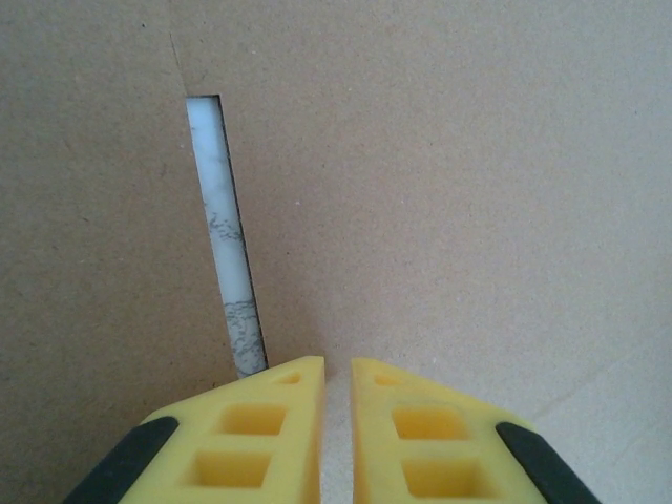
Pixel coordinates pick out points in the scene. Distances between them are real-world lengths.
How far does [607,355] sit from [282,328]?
0.19m

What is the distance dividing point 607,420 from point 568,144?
0.14 metres

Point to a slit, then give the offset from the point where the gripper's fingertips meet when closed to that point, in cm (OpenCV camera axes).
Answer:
[227, 242], offset (-2.3, -3.1, -1.0)

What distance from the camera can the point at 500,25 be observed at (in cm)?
14.1

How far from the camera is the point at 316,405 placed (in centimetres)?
7.4

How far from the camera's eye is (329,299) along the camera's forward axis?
0.330 ft

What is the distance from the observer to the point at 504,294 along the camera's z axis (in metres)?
0.15

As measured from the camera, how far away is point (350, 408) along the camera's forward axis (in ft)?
0.34

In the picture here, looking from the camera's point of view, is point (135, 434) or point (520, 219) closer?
point (135, 434)

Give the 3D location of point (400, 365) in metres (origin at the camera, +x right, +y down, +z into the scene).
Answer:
(0.019, 0.033, 0.116)

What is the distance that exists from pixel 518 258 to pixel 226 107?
4.61 inches

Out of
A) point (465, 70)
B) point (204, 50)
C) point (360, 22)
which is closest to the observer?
point (204, 50)

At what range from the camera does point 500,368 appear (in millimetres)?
146

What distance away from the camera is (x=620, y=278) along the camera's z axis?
210 mm

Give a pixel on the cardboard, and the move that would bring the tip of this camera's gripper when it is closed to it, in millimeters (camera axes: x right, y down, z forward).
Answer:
(441, 190), offset (31, -48, 29)

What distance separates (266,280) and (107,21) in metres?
0.06

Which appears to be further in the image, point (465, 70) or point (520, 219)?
point (520, 219)

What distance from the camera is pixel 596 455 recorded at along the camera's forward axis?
7.86 inches

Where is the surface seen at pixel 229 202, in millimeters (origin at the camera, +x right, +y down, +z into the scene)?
(-22, -10, 85)
